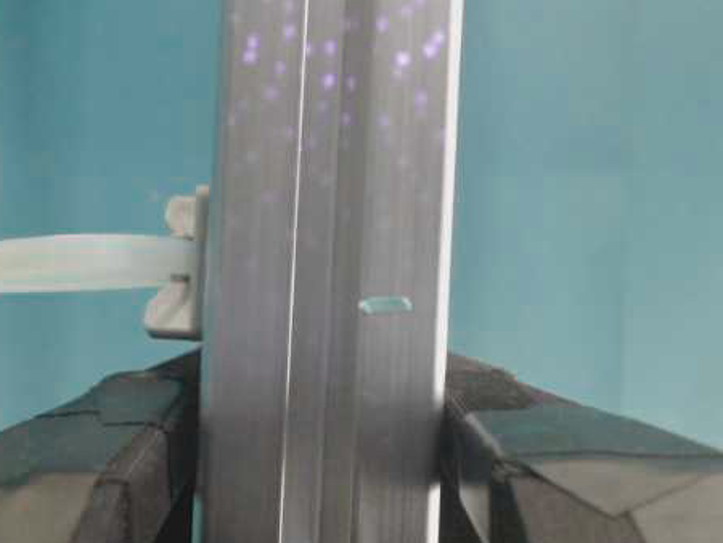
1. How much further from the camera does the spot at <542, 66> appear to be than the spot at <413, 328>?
Approximately 0.432 m
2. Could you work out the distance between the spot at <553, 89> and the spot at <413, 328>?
Approximately 0.454 m
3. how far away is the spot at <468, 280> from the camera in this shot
Approximately 0.544 m
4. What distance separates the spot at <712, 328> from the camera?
Approximately 0.544 m
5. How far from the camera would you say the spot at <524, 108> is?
Approximately 0.546 m
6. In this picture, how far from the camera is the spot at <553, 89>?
Approximately 0.546 m
